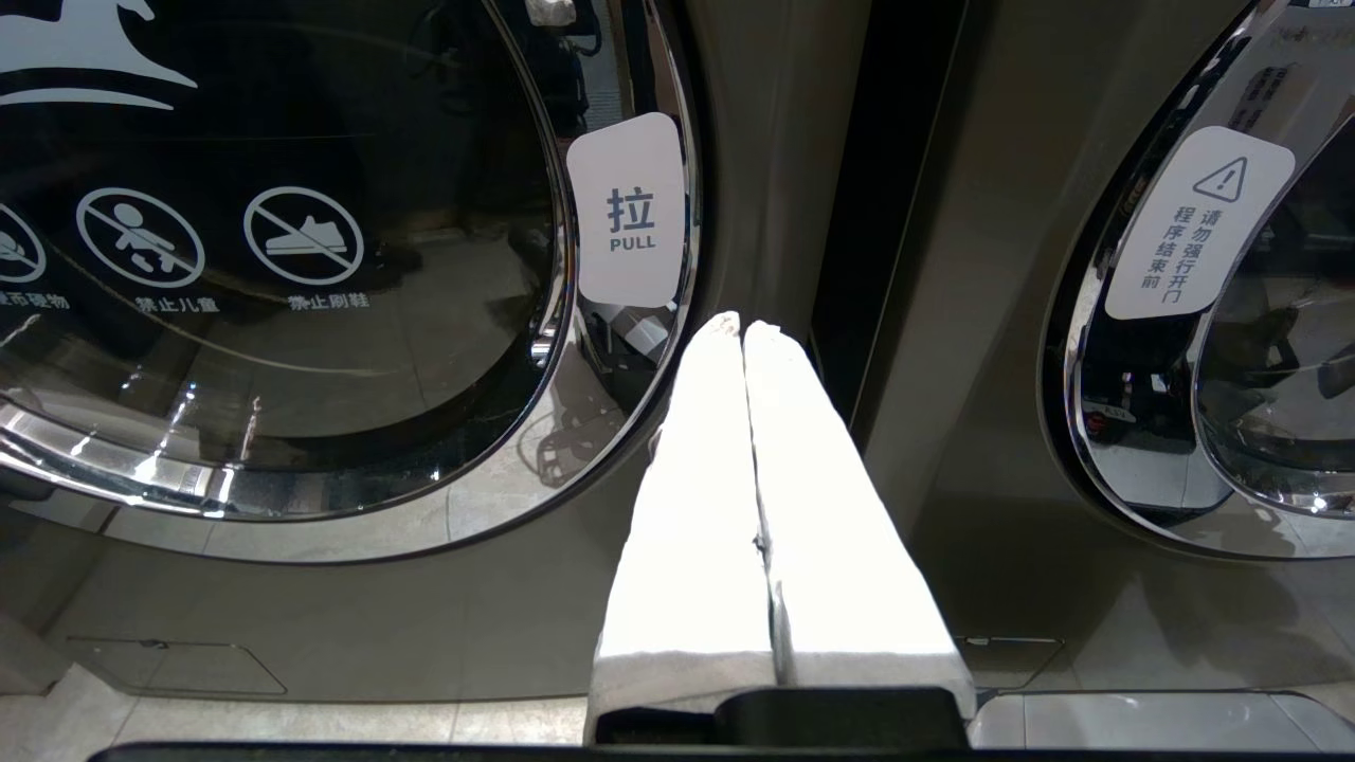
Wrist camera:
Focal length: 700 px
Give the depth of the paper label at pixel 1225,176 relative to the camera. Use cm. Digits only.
30.6
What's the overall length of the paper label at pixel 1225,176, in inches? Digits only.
3.7
